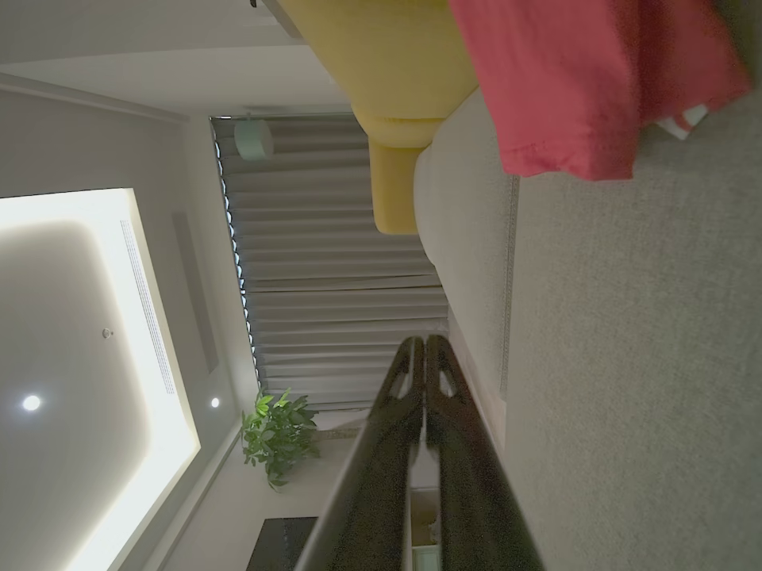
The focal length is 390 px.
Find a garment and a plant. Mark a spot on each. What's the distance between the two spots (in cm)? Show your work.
Garment: pixel (595, 68), depth: about 13.6 cm
Plant: pixel (278, 429), depth: about 330.6 cm
Offset in the image plane: about 164.4 cm
Depth offset = 330.6 - 13.6 = 317.0 cm
Straight-line distance = sqrt(offset in the image plane^2 + depth offset^2) = sqrt(164.4^2 + 317.0^2) = 357.1 cm
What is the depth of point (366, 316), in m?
3.904
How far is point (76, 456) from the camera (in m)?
2.362
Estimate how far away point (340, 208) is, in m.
3.529
